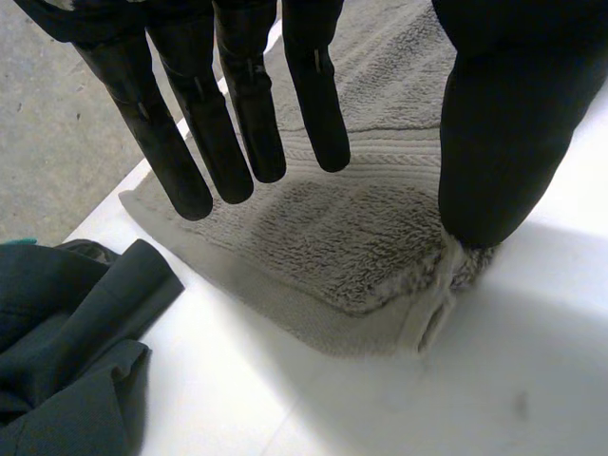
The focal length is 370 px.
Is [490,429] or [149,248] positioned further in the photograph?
[149,248]

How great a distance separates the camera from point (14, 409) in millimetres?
164

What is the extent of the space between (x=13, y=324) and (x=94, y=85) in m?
0.457

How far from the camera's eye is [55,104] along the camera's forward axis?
0.504 meters

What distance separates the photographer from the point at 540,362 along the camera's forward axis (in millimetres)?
86

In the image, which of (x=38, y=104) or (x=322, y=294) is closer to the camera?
(x=322, y=294)

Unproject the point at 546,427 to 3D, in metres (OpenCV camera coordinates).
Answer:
(0.052, 0.042, 0.079)

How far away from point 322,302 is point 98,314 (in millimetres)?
118

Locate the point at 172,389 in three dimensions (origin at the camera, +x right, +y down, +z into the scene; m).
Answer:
(-0.055, 0.065, 0.153)

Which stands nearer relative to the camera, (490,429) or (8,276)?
(490,429)

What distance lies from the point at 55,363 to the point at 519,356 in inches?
7.19

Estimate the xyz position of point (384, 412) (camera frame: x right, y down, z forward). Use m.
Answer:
(0.021, 0.048, 0.098)

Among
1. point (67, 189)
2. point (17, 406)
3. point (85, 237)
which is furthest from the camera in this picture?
point (67, 189)

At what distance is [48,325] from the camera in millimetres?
183

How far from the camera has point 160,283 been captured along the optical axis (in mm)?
202

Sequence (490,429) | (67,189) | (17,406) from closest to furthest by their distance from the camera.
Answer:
(490,429) → (17,406) → (67,189)

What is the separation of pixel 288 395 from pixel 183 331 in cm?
7.8

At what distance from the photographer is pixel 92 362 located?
0.579 feet

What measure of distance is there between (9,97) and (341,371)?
57.5 cm

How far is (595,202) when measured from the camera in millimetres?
107

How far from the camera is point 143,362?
17.7 cm

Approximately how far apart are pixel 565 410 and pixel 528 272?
0.035 m

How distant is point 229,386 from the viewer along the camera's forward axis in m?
0.136
